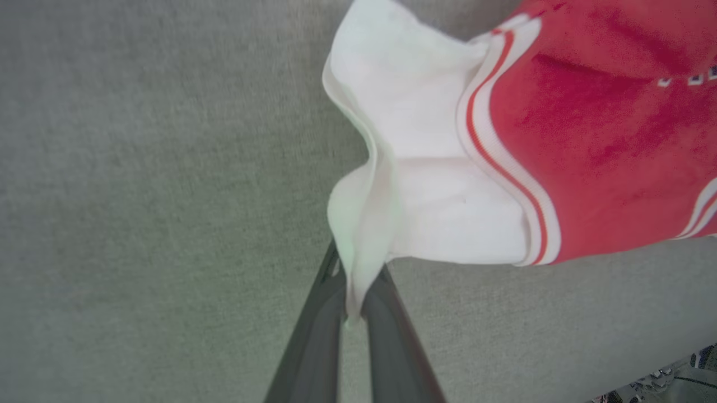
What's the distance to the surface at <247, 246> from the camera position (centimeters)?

Roughly 11.6 centimeters.

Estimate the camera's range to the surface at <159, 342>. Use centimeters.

Roughly 11.6 centimeters.

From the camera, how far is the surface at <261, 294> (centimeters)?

Roughly 12.0 centimeters.

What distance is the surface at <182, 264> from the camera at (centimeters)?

Roughly 11.3 centimeters.

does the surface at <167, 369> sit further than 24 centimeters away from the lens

No.

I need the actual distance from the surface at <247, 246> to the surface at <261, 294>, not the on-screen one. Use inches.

Roughly 0.9 inches.

